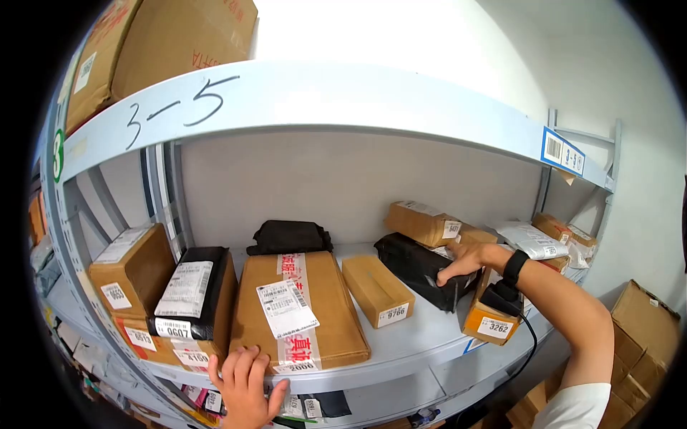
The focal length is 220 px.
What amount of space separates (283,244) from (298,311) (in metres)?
0.195

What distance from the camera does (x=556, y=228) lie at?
51.4cm

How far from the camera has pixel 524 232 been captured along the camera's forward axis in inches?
19.17

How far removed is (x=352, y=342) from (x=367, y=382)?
0.105 meters

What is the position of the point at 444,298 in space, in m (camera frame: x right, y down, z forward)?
(0.151, 0.144, 0.392)

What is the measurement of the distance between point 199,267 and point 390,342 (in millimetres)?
332

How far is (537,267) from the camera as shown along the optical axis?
0.756ft

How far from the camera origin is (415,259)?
0.440 m

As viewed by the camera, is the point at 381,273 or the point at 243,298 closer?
the point at 243,298

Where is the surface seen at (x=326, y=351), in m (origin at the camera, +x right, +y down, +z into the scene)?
(-0.054, 0.174, 0.261)

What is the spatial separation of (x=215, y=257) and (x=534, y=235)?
2.388ft

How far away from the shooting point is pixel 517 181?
2.428 feet

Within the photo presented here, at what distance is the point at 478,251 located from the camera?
0.324m

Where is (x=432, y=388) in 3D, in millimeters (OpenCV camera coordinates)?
(203, 508, 515)

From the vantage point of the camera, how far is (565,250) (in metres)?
0.415

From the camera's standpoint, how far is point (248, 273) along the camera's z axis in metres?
0.400

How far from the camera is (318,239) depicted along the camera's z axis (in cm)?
52.5

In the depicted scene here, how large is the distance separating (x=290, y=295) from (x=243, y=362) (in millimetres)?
162

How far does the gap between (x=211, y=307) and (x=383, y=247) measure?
38.1 centimetres

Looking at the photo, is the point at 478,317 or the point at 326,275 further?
the point at 326,275

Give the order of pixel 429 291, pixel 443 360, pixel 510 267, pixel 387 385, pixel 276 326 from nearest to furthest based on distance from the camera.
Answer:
pixel 510 267 → pixel 276 326 → pixel 443 360 → pixel 429 291 → pixel 387 385

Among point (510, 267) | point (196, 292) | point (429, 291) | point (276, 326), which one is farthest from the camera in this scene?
point (429, 291)

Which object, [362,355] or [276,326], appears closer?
[362,355]
